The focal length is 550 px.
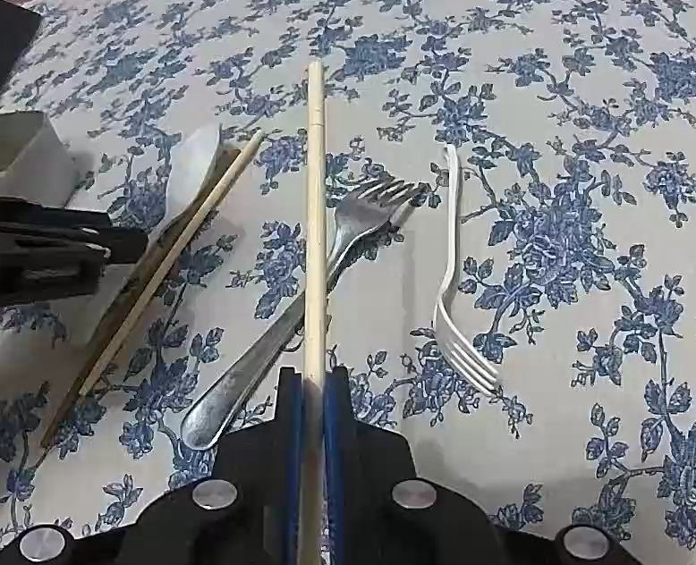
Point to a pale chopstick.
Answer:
[315, 202]

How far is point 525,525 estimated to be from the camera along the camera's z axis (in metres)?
0.182

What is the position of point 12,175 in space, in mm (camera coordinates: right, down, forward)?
(-201, -62, 282)

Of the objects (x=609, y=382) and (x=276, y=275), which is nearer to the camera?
(x=609, y=382)

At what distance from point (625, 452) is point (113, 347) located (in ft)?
0.776

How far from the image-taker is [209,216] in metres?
0.304

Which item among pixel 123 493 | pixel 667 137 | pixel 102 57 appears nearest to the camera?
pixel 123 493

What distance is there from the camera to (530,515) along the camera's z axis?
18.4 centimetres

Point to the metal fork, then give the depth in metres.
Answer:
(360,211), 0.282 metres

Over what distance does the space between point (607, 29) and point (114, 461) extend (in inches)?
17.66

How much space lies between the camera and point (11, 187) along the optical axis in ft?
0.930

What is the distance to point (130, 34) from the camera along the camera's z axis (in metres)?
0.495

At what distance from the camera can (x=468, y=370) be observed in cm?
22.2

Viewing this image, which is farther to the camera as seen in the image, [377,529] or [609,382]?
[609,382]

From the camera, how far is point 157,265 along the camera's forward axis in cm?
28.5

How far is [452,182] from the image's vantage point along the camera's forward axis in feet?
0.947

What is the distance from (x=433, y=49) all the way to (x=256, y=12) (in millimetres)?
190

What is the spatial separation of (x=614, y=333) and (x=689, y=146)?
0.151 meters

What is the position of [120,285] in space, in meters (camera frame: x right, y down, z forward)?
(-0.123, 0.003, 0.282)
